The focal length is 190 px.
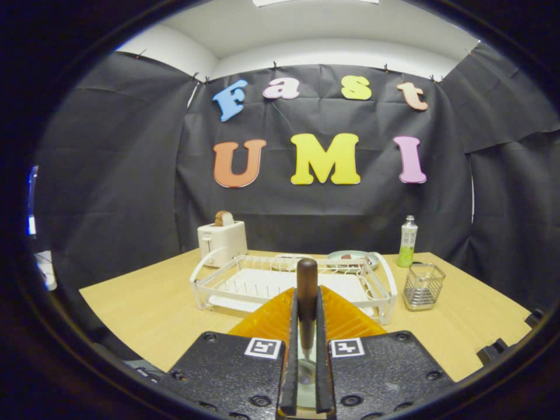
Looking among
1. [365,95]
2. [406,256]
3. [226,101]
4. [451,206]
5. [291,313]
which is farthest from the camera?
[226,101]

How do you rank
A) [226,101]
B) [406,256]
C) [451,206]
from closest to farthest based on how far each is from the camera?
1. [406,256]
2. [451,206]
3. [226,101]

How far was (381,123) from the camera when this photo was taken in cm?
83.1

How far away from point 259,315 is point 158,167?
110.3cm

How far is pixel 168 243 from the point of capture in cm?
93.3

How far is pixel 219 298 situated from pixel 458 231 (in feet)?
3.924

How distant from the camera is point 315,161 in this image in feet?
2.978

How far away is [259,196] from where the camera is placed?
958mm

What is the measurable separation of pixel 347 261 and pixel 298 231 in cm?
41.9

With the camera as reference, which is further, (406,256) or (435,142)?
(435,142)

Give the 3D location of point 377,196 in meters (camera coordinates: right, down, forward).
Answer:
(0.479, -0.081, 0.839)

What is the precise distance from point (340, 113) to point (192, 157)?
89.6 centimetres

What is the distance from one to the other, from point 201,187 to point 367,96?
1151mm

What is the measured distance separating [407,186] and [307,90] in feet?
2.823

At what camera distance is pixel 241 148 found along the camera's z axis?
0.972 meters

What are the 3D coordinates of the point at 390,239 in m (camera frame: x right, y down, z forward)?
(0.554, 0.171, 0.822)

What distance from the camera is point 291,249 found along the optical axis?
0.932m

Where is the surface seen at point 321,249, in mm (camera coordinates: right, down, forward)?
(201, 228, 901)

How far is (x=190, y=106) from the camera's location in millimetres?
986

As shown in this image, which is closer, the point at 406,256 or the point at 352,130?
the point at 406,256

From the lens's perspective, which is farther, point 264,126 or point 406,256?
point 264,126

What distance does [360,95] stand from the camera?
84.2 cm

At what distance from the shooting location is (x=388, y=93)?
0.805 metres
